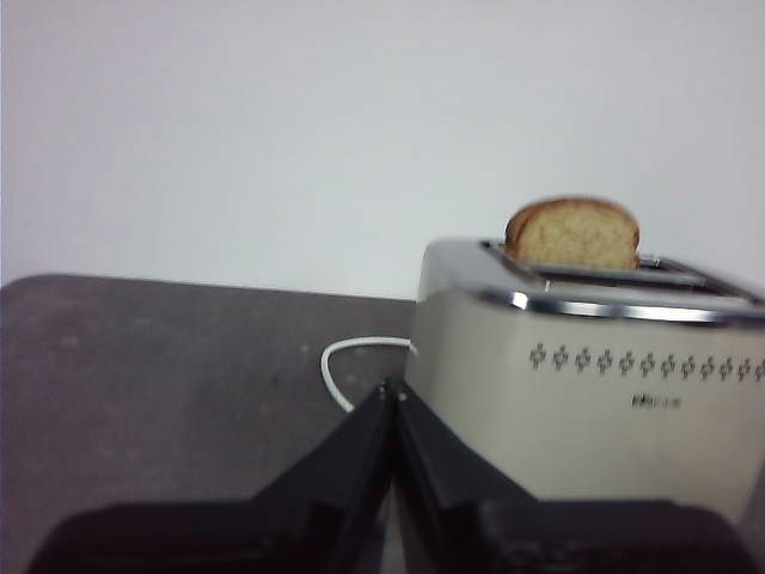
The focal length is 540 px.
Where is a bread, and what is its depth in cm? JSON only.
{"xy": [580, 232], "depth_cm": 40.1}
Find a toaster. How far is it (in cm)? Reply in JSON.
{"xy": [599, 383], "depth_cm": 32.2}
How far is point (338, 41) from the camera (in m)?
0.698
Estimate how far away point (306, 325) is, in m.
0.704
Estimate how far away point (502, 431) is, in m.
0.331
